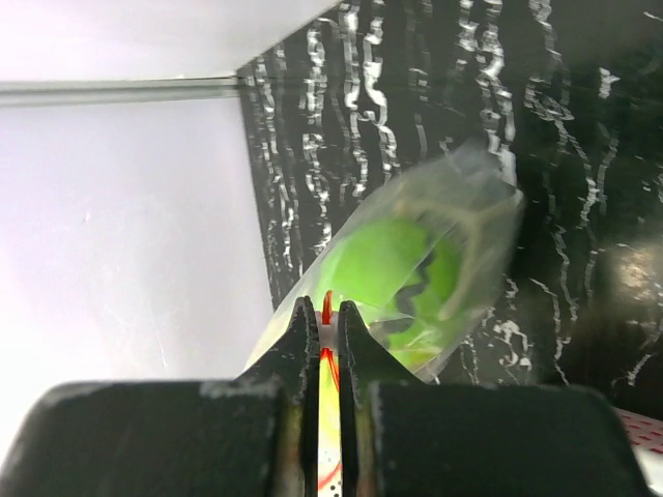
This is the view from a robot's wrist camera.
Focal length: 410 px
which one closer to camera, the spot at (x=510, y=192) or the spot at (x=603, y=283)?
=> The spot at (x=603, y=283)
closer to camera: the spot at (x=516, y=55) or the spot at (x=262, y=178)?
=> The spot at (x=516, y=55)
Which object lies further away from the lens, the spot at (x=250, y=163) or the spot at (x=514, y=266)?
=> The spot at (x=250, y=163)
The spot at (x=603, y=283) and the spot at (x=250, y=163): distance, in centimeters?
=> ~60.3 cm
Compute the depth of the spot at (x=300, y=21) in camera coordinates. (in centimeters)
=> ~48.7 cm
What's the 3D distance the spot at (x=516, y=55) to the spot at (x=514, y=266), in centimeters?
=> ~15.7 cm
